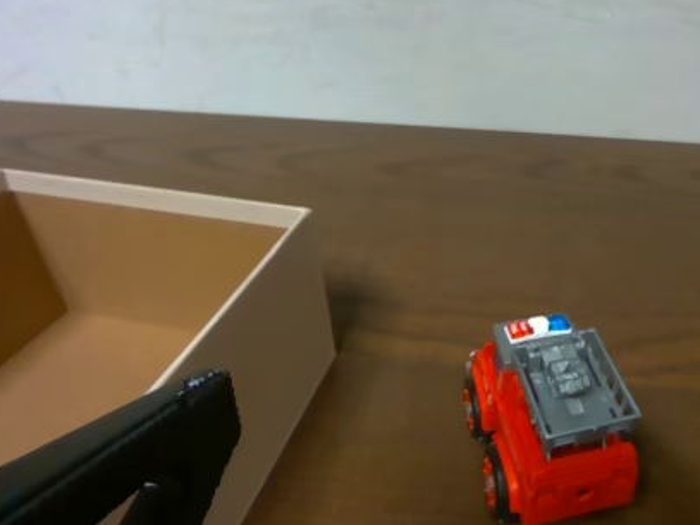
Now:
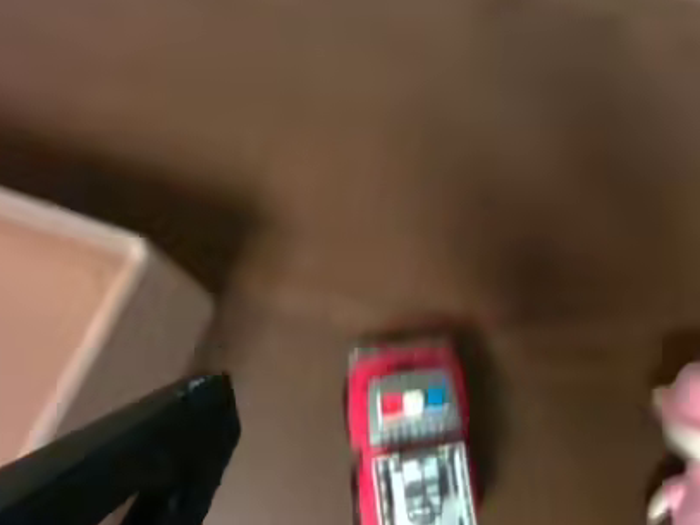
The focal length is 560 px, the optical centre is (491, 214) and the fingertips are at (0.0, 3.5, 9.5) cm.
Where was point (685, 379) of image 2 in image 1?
out of view
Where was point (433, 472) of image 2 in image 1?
[572, 353]
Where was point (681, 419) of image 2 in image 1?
out of view
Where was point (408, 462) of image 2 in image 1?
[545, 348]
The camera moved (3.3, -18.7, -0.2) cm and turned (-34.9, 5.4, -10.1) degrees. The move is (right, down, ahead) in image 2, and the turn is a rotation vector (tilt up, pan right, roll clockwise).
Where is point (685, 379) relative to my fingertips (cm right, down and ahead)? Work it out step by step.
Match in image 1: out of view, so can't triangulate
Depth by eye ≈ 30.8 cm
Right of the camera = (x - centre x) × depth / focal length = (685 - 491) × 30.8 / 560 = 10.7 cm
Down from the camera = (y - centre y) × depth / focal length = (379 - 214) × 30.8 / 560 = 9.1 cm
Offset = (right, down, depth) - fingertips = (10.7, 9.1, 30.8) - (0.0, 3.5, 9.5) = (10.7, 5.6, 21.3) cm
Between the fingers? no
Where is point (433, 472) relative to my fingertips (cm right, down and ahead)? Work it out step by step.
Match in image 1: (572, 353)
Lens distortion: small
Corrected for the turn = (572, 353) rotated by (34.9, -5.4, 10.1) degrees = (524, 9)
Shift in y = 9 - 472 = -463 px
Pixels from centre = 9 - 214 = -205 px
Depth = (focal length × move down - pixels from centre × move ahead) / shift = (560 × (-18.7) - (-205) × (-0.2)) / (-463) = (-10472 - 41) / (-463) = -10513 / (-463) = 22.7 cm
Right of the camera = (x - centre x) × depth / focal length = (433 - 491) × 22.7 / 560 = -2.4 cm
Down from the camera = (y - centre y) × depth / focal length = (472 - 214) × 22.7 / 560 = 10.5 cm
Offset = (right, down, depth) - fingertips = (-2.4, 10.5, 22.7) - (0.0, 3.5, 9.5) = (-2.4, 7.0, 13.2) cm
Between the fingers? no
